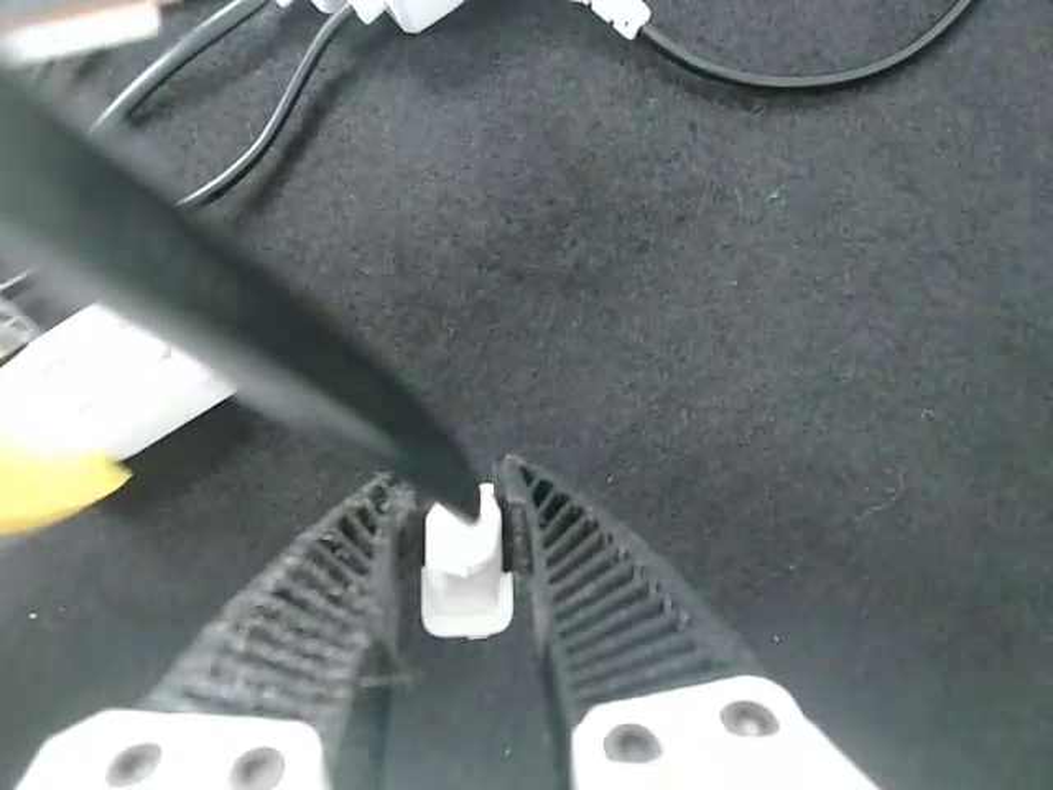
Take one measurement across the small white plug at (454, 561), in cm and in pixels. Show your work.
Real span: about 1.2 cm
Endpoints: (423, 561), (502, 561)
Span in the image = 502 - 423 = 79 px
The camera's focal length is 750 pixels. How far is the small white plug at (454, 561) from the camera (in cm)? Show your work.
Distance from the camera = focal length * real span / span in the image = 750 * 1.2 / 79 = 11.4 cm
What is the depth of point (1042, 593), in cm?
16.1
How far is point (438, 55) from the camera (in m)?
0.196
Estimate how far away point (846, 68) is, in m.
0.189
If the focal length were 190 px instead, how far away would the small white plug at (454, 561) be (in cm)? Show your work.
Distance from the camera = focal length * real span / span in the image = 190 * 1.2 / 79 = 2.9 cm
